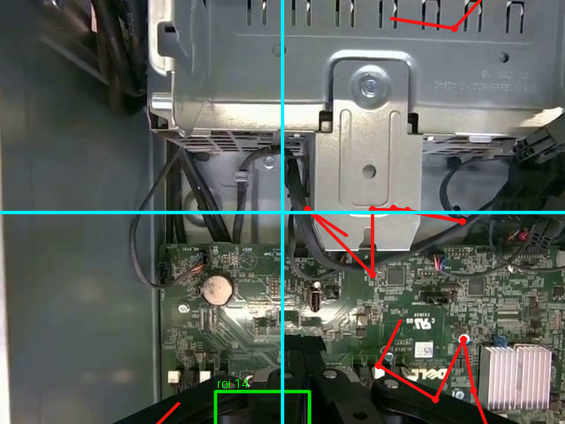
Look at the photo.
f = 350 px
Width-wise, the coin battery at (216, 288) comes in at 2.2 cm.
